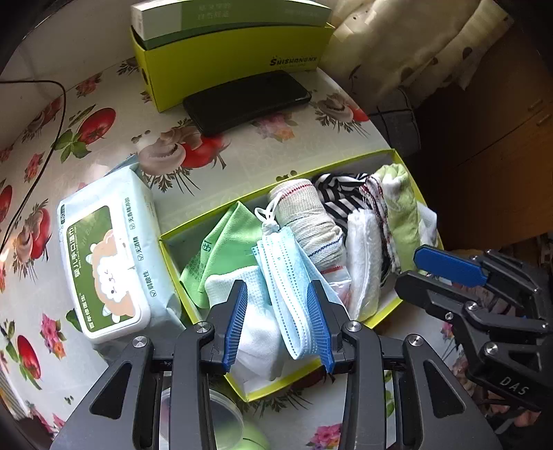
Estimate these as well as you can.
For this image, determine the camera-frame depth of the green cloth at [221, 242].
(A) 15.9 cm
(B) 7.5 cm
A
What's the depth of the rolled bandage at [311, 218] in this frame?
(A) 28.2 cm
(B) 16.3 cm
B
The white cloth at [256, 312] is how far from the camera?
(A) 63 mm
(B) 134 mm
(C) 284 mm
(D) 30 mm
B
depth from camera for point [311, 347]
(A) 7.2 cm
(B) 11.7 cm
B
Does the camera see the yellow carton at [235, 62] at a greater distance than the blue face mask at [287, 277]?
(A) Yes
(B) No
A
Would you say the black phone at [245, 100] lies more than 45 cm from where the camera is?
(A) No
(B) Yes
A
